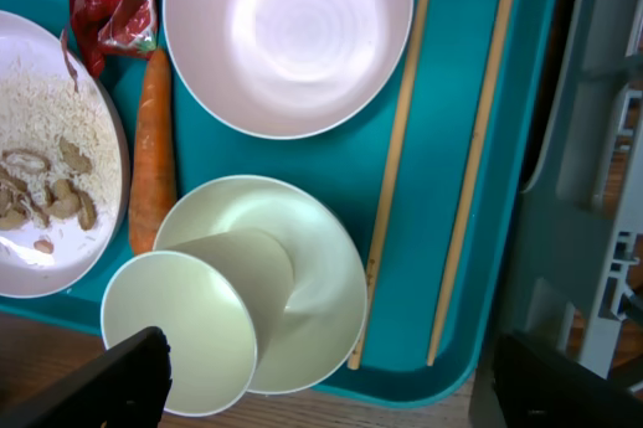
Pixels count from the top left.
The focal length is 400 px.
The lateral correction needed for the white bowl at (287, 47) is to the left.
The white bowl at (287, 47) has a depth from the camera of 22.9 cm.
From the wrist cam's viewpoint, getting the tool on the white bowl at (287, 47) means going up.
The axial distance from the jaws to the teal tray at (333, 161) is 15.3 cm.
